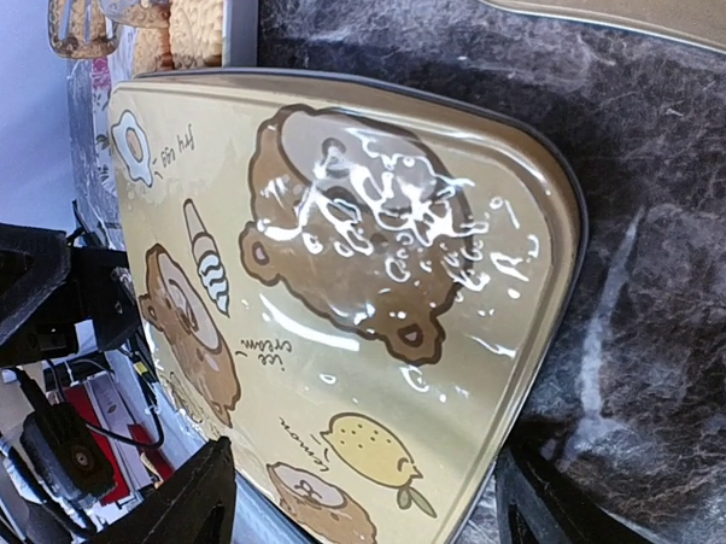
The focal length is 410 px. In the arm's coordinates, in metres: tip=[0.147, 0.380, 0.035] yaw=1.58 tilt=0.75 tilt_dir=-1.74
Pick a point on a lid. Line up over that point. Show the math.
Lid: pixel (353, 249)
Going straight down, the gripper lands at: (391, 446)
Gap right in the image ~ -0.009 m
Gap up in the image ~ 0.053 m
Image right, in the arm's axes = (cos(yaw), sin(yaw)) = (cos(1.58), sin(1.58)) = (-0.009, 1.000)
Image up, in the arm's axes = (-sin(yaw), cos(yaw)) = (-1.000, -0.009)
Move = gap right * image right + gap up * image up = -0.009 * (-0.009, 1.000) + 0.053 * (-1.000, -0.009) = (-0.053, -0.009) m
New position = tip + move = (0.147, 0.380) + (-0.053, -0.009) = (0.094, 0.371) m
Distance to move = sqrt((-0.053)**2 + (-0.009)**2) = 0.054 m
Lined up to begin with (within 0.02 m)? 0.054 >= 0.02, so no
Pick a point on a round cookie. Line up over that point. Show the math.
Round cookie: pixel (198, 4)
Going straight down, the gripper lands at: (391, 446)
Gap right in the image ~ -0.086 m
Gap up in the image ~ 0.125 m
Image right, in the arm's axes = (cos(yaw), sin(yaw)) = (cos(1.58), sin(1.58)) = (-0.009, 1.000)
Image up, in the arm's axes = (-sin(yaw), cos(yaw)) = (-1.000, -0.009)
Move = gap right * image right + gap up * image up = -0.086 * (-0.009, 1.000) + 0.125 * (-1.000, -0.009) = (-0.124, -0.087) m
New position = tip + move = (0.147, 0.380) + (-0.124, -0.087) = (0.023, 0.293) m
Distance to move = sqrt((-0.124)**2 + (-0.087)**2) = 0.151 m
Lined up to begin with (within 0.02 m)? 0.151 >= 0.02, so no
